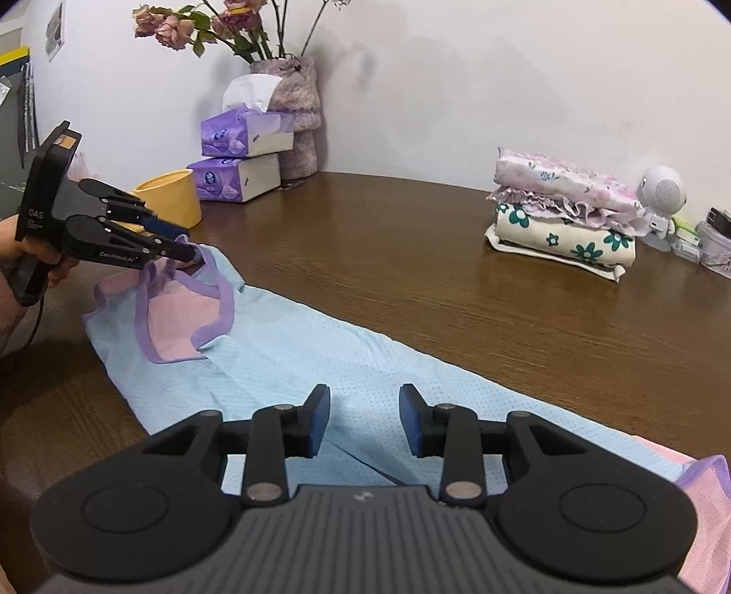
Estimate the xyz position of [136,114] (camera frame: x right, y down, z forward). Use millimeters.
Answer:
(-787, -669, 832)

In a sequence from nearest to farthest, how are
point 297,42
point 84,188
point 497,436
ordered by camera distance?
1. point 497,436
2. point 84,188
3. point 297,42

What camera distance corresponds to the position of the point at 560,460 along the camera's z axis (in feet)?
0.194

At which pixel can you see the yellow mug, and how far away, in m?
(170, 196), 0.390 m

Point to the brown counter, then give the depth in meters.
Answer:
(411, 256), 0.341 meters

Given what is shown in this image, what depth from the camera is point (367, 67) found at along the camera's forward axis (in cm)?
51.9

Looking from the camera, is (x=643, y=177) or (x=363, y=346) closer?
(x=363, y=346)

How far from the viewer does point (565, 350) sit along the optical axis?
224 mm

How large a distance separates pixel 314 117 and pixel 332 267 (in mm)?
393

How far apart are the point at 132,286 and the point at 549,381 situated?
0.377 metres

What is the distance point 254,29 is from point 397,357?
568 millimetres

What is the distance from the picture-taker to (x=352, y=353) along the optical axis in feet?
0.705

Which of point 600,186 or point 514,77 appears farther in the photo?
point 514,77

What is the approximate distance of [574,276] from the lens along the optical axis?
1.018 ft

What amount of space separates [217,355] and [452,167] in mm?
517

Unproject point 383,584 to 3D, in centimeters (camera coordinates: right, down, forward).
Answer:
(0.2, 3.7, 3.4)

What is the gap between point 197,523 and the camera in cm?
4.3

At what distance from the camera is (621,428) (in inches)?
6.38

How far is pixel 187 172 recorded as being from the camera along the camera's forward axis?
427 millimetres
